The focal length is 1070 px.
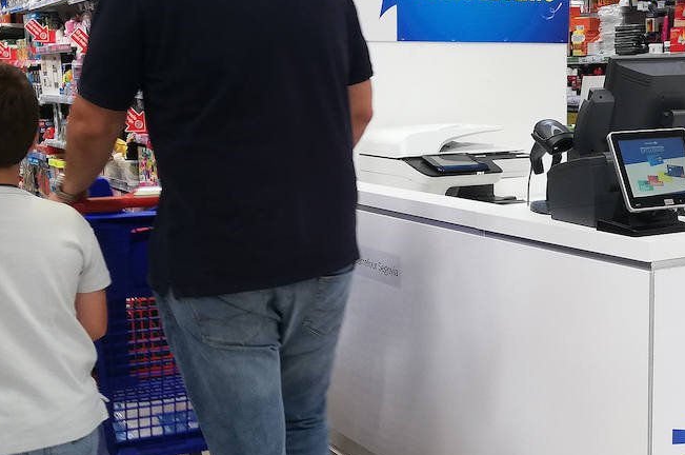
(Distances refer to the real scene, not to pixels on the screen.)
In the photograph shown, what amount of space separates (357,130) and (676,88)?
84 centimetres

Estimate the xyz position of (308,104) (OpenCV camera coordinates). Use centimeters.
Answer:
(-6, -25, 221)

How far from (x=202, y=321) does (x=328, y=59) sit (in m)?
0.60

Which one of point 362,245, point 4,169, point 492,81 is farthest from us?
point 492,81

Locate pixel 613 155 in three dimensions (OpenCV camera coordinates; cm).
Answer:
(57, -15, 222)

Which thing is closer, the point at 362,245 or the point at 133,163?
the point at 362,245

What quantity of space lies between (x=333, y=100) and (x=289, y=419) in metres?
0.73

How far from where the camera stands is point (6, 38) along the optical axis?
10538 mm

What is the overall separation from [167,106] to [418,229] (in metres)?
1.03

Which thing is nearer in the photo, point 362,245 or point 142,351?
point 142,351

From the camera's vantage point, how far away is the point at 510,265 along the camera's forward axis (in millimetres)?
2582

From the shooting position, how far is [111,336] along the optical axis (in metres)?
2.77

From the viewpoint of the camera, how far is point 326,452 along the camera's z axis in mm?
2512

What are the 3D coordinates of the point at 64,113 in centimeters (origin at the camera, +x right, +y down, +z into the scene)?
(-206, -84, 842)

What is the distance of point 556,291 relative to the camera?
2.41m

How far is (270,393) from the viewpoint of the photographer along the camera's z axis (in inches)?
89.9

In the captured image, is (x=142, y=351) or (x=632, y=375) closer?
(x=632, y=375)

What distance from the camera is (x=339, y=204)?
7.54 ft

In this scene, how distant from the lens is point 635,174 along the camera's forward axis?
2.20 m

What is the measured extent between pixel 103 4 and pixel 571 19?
226 inches

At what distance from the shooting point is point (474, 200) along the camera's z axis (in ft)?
9.81

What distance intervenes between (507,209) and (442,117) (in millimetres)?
1328

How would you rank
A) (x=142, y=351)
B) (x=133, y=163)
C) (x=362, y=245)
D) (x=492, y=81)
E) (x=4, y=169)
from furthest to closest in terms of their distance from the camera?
1. (x=133, y=163)
2. (x=492, y=81)
3. (x=362, y=245)
4. (x=142, y=351)
5. (x=4, y=169)
